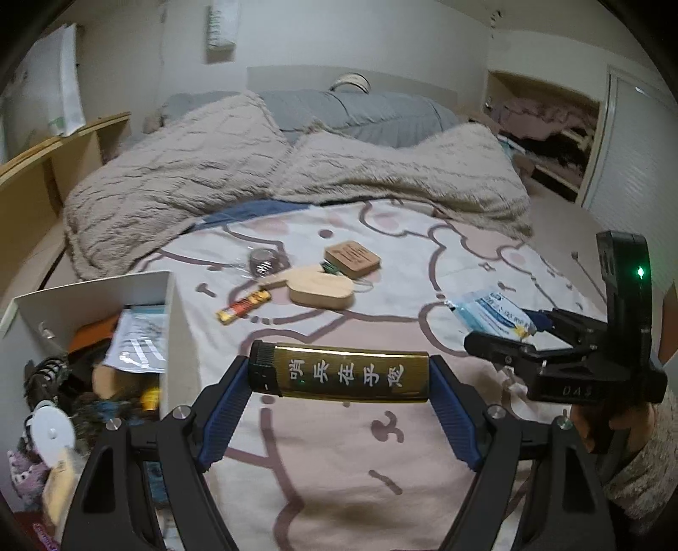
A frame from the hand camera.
Can you tell how far point (x=402, y=201) is from the camera (inches)? Just the number. 20.7
From where this photo was taken, how far away is point (x=321, y=462) (inches)? Just the number. 7.9
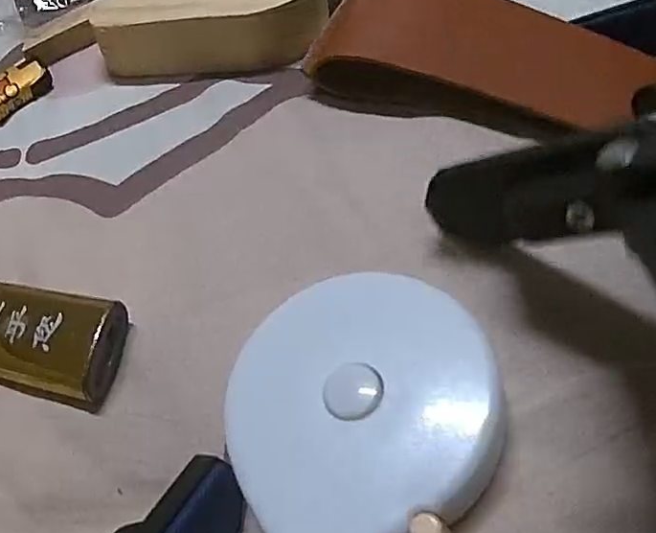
Can you tell how far point (x=579, y=104) is from the camera (inches)? Just the number. 5.5
From where this photo was taken, how far away is point (x=181, y=526) (inches)? Just the number. 3.5
